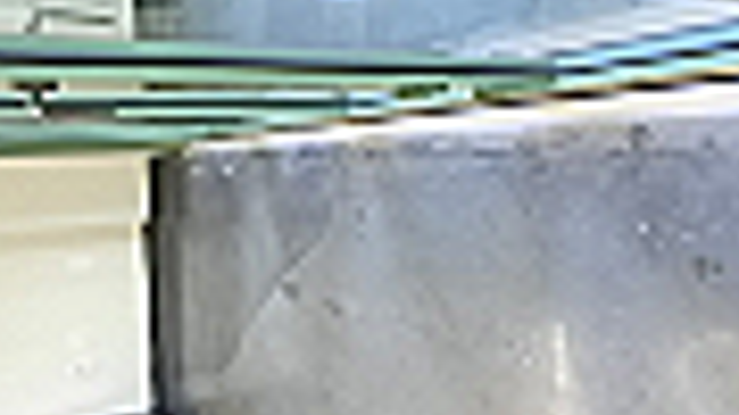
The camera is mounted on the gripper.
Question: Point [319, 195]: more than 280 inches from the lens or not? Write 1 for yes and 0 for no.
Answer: 0

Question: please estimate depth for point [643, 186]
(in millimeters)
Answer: About 1483 millimeters.

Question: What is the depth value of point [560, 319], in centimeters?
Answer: 173.3 centimeters or so.

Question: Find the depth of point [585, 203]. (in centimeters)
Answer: Close to 163.1 centimeters.

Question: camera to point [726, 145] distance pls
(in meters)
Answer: Roughly 1.306 meters.

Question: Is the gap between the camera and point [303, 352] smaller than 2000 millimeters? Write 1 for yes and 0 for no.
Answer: 0

